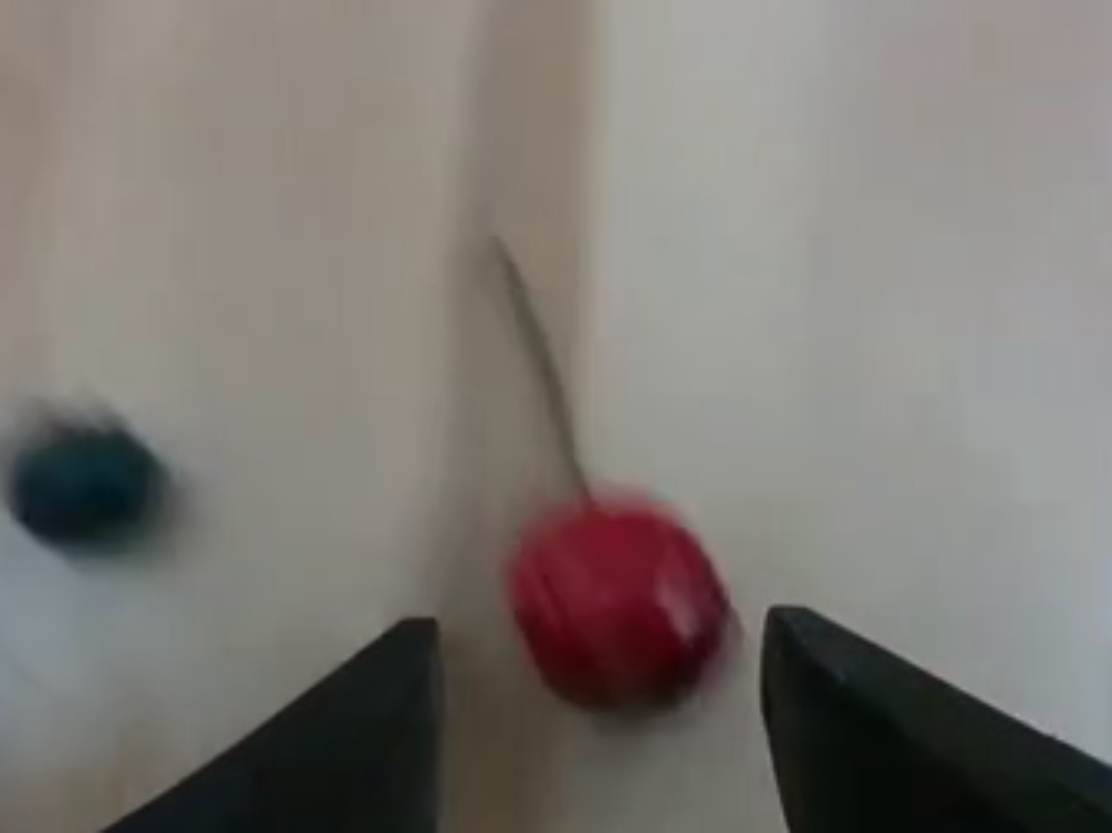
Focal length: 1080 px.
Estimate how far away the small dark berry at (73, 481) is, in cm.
10.2
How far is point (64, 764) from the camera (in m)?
0.11
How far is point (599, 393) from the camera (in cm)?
12.4
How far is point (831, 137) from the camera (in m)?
0.14
